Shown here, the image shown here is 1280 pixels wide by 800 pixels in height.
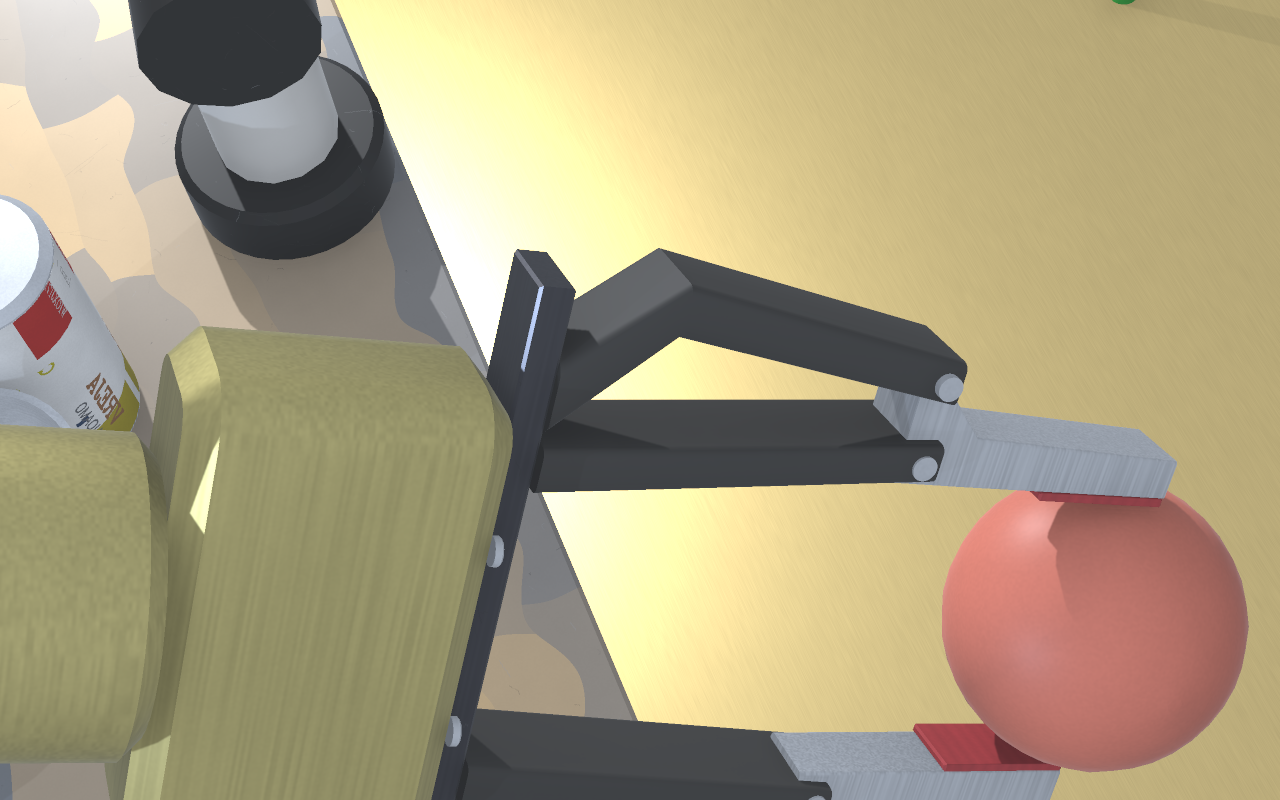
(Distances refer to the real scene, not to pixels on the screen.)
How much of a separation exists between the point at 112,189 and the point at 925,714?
86.3 centimetres

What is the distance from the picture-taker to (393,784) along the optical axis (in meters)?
0.321

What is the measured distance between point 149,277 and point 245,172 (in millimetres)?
70

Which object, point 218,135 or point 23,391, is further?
point 218,135

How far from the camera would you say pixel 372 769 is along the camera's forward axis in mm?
318

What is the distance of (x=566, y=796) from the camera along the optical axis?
0.342m

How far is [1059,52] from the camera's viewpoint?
72.70 inches

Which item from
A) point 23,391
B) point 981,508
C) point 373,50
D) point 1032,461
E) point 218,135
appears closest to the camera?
point 1032,461

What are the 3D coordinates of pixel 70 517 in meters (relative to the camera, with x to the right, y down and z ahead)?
(-0.081, 0.017, 0.283)

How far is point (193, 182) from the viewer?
2.832 ft

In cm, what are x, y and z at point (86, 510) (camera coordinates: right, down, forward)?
(-7.9, 1.6, 28.4)

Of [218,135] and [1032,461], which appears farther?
[218,135]

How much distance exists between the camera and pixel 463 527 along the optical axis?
0.995ft

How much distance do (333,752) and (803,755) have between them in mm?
96

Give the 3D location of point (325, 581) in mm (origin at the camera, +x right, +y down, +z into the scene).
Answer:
(-47, 27, 299)

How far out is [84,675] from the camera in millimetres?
282

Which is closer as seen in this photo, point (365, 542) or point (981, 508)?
point (365, 542)

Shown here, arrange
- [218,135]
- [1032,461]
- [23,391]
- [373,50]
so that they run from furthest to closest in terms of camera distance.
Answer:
[373,50]
[218,135]
[23,391]
[1032,461]

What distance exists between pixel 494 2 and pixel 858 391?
1.799 ft

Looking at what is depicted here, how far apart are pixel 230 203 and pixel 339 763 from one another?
1.882 ft

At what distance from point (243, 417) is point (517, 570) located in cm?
52.3

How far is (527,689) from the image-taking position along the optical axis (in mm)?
778

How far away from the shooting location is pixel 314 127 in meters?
0.844
